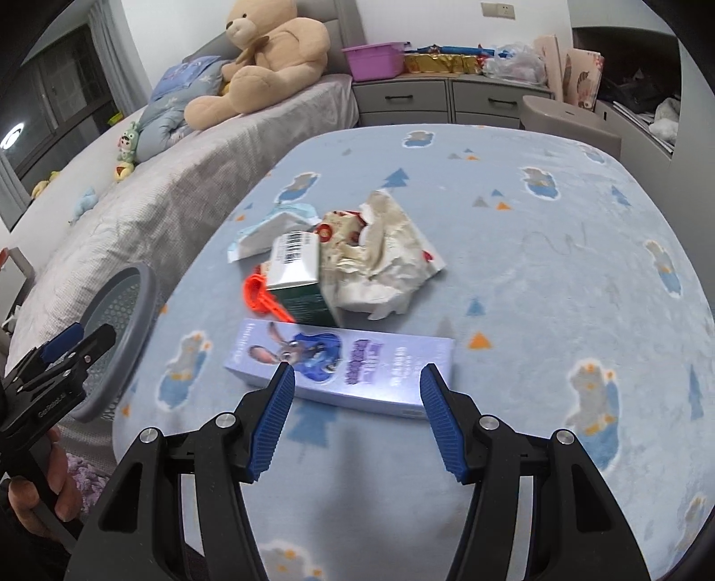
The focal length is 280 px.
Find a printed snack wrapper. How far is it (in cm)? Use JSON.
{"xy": [378, 273], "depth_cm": 19.6}
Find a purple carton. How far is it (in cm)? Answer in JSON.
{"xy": [346, 368], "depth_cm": 15.8}
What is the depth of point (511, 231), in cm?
24.1
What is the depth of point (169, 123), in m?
0.975
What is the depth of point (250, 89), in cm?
66.2
